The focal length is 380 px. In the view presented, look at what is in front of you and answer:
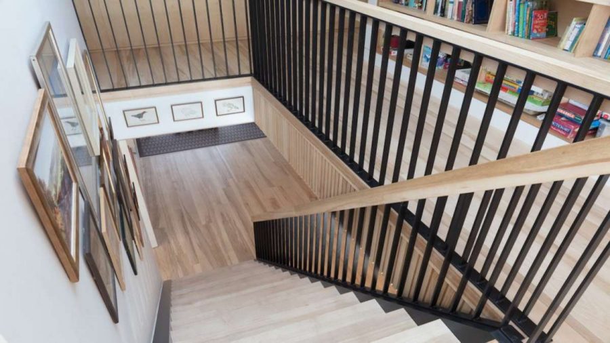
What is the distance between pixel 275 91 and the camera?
3633 millimetres

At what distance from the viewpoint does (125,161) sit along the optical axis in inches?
152

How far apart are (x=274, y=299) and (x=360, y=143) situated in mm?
1162

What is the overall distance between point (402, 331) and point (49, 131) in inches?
58.0

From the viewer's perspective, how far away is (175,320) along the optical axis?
2.58 m

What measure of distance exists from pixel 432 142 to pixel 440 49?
1.25 ft

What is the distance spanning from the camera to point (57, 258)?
103cm

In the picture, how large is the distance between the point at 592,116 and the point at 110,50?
566 cm

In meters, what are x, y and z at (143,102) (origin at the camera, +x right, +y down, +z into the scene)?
(-1.63, -0.69, 3.84)

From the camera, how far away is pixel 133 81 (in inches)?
155

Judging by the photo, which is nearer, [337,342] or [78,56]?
[337,342]

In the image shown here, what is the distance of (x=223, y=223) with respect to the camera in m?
5.89

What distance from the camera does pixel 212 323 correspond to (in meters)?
2.21

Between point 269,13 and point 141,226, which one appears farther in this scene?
point 141,226

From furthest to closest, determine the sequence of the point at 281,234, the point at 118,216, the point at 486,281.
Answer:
1. the point at 281,234
2. the point at 118,216
3. the point at 486,281

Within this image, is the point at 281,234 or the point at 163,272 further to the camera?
the point at 163,272

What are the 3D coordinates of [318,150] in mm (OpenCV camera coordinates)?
(101, -159, 2924)

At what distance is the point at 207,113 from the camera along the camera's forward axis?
4098mm

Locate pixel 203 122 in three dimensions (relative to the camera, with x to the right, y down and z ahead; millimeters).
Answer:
(-1090, -529, 4098)

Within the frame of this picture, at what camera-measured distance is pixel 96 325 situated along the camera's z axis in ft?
4.12

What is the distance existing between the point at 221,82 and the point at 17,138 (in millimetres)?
3174

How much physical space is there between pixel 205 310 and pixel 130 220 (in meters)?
0.83

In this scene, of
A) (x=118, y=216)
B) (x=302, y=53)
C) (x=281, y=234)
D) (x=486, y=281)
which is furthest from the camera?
(x=281, y=234)
